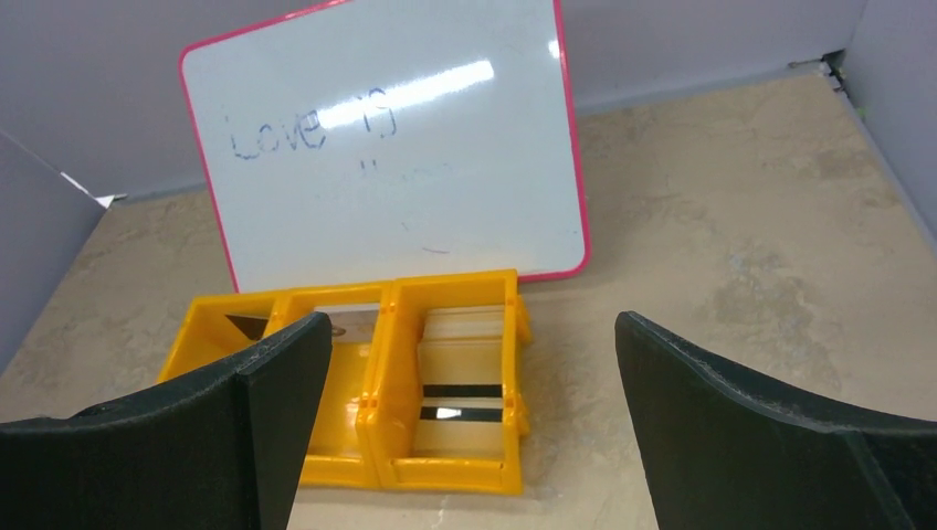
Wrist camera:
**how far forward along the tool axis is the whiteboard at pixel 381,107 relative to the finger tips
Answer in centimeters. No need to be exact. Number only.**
34

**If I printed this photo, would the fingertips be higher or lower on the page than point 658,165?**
lower

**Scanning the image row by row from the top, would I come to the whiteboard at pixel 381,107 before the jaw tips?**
yes

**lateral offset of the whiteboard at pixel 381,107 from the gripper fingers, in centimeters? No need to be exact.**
left by 9

